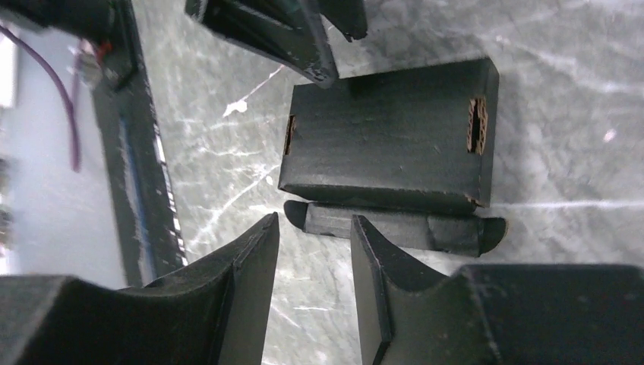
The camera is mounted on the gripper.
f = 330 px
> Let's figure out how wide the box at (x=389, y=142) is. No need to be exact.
8 cm
